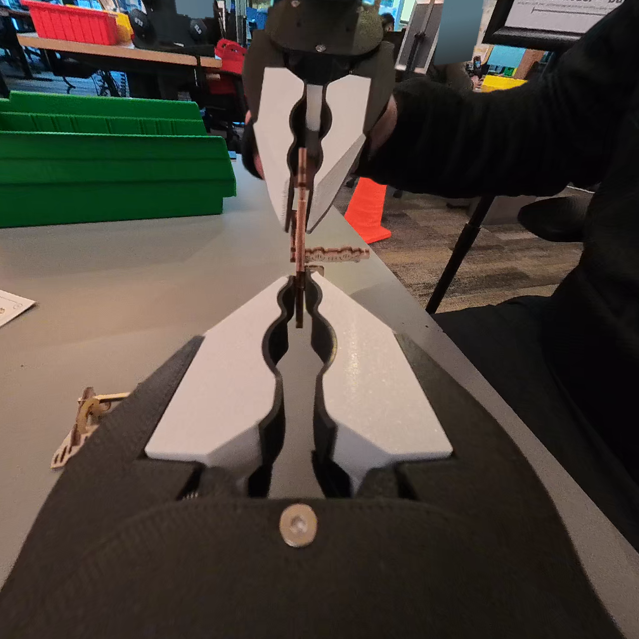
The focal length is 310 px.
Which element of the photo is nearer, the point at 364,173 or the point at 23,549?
the point at 23,549

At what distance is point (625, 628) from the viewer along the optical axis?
0.17 meters

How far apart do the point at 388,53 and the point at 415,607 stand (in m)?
0.25

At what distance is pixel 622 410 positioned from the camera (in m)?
0.23

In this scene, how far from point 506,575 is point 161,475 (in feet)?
0.19

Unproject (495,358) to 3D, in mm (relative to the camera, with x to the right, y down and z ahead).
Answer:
(161, 34, 303)

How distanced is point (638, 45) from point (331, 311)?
1.169 feet

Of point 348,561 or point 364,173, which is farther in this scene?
point 364,173

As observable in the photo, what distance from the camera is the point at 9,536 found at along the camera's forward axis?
0.488 ft

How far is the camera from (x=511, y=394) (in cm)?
27.2

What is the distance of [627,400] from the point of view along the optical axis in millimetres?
231

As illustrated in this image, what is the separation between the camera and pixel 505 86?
6.617 feet

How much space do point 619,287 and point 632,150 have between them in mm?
104

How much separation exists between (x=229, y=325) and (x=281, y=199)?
0.312 ft

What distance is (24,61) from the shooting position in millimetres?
3531

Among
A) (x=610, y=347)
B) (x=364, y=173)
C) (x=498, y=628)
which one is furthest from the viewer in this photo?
(x=364, y=173)

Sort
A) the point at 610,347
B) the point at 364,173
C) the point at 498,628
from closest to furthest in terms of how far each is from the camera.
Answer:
the point at 498,628, the point at 610,347, the point at 364,173

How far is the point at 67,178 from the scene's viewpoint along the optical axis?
1.044ft

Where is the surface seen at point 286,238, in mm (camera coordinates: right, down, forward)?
(-46, -110, 406)

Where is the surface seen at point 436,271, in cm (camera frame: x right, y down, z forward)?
(63.0, -28.0, 174.8)

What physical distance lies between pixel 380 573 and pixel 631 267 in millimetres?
299

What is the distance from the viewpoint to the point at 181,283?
1.007 feet
